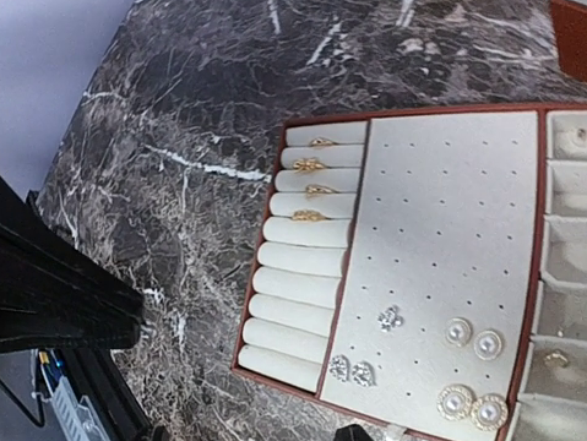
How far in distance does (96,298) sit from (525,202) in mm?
165

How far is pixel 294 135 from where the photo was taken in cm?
25.1

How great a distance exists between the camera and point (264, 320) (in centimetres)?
23.2

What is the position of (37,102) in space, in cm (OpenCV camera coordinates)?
(-39.6, -19.0, 55.4)

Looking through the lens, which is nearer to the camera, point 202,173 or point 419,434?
point 419,434

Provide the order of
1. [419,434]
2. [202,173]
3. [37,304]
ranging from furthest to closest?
[202,173] → [419,434] → [37,304]

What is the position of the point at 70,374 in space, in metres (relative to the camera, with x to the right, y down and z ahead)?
(-0.236, 0.165, 0.383)

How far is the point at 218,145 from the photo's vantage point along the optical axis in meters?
0.33

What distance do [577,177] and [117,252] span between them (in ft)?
1.22

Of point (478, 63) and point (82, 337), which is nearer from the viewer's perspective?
point (82, 337)

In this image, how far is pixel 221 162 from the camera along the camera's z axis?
1.049 feet

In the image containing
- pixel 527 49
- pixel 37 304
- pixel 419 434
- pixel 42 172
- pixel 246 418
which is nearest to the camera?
pixel 37 304

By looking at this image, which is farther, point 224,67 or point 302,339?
point 224,67

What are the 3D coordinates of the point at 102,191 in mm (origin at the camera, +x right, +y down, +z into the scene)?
(-211, -33, 432)

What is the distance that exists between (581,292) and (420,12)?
7.59 inches

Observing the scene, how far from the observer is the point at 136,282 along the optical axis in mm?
347

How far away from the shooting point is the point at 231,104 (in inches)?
13.02

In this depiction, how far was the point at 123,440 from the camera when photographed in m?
0.31

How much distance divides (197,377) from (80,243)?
254 millimetres

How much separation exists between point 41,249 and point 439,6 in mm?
257

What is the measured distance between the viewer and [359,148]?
22.0 centimetres

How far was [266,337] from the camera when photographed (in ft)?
0.74

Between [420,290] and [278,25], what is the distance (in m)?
0.25
